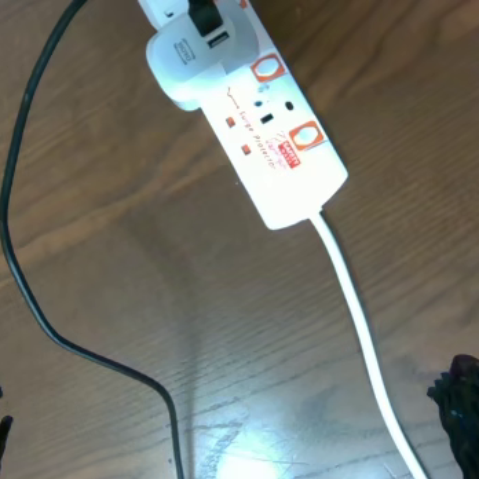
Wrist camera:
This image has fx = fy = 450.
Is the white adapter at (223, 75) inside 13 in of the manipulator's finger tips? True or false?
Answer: True.
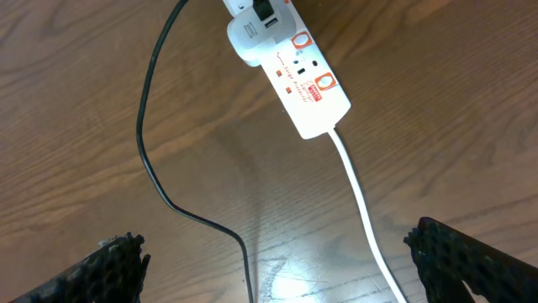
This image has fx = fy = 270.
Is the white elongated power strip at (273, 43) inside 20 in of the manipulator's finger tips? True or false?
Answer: True.
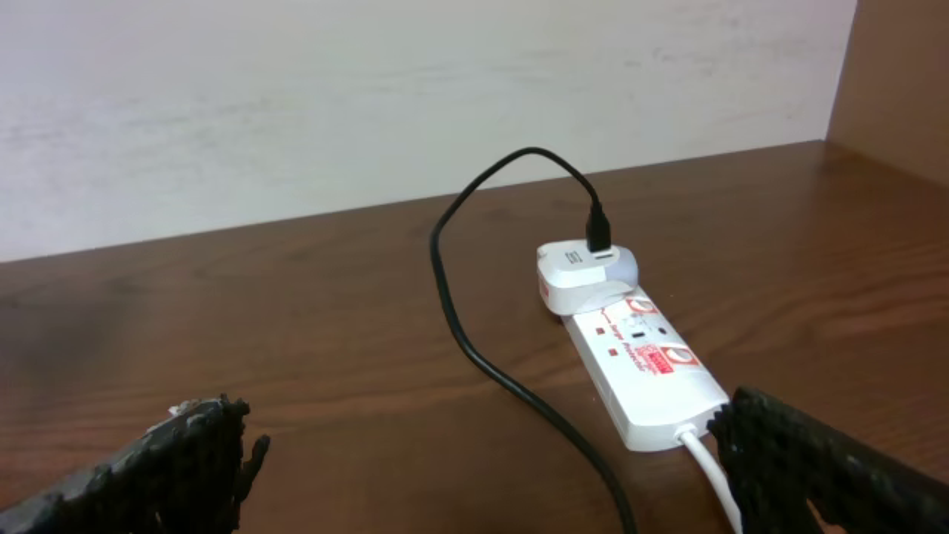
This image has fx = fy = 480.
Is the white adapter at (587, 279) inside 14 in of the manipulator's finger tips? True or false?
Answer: True.
